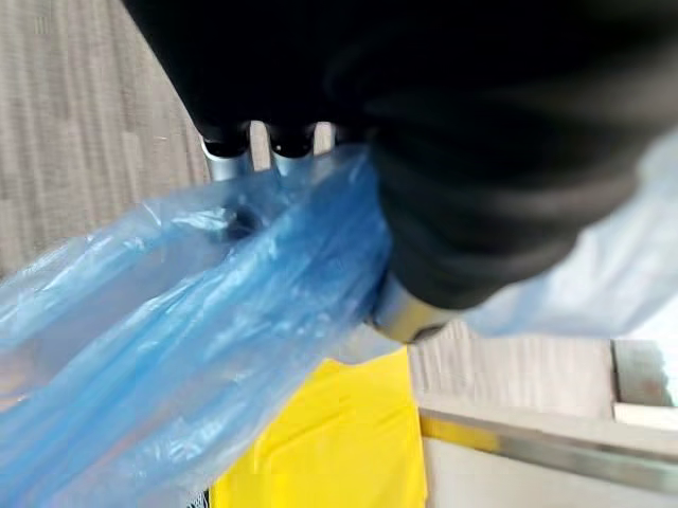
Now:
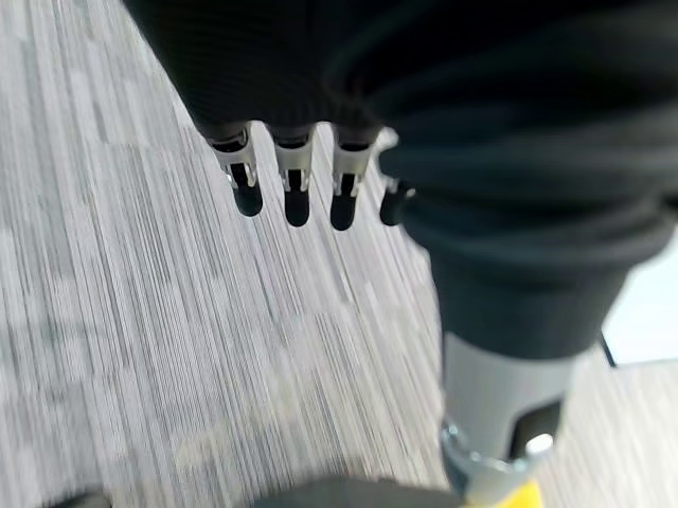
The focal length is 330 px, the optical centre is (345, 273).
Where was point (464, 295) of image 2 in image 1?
on the gripper
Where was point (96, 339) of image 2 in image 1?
out of view
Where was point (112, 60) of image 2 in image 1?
out of view
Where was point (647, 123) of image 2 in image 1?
on the gripper
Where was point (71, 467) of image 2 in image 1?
out of view
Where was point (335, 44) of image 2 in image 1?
on the gripper
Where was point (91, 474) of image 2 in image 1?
out of view
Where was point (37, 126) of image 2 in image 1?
out of view
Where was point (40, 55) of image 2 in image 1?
out of view
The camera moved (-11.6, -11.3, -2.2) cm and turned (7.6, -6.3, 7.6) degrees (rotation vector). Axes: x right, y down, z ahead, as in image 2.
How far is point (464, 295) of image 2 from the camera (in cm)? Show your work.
Match in image 1: it moves with the camera, so can't triangulate
Depth ~ 7.2 cm
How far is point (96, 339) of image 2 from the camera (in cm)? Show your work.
Match in image 1: out of view, so can't triangulate
Depth ~ 49.9 cm
